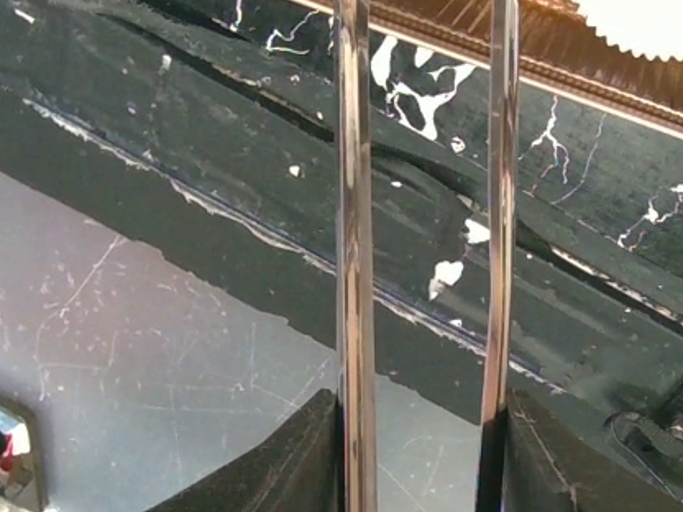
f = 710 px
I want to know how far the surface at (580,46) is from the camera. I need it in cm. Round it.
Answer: 24
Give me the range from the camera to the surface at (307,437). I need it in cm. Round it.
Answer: 11
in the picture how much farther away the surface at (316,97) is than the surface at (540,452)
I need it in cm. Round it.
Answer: 24
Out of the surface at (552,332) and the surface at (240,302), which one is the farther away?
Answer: surface at (240,302)
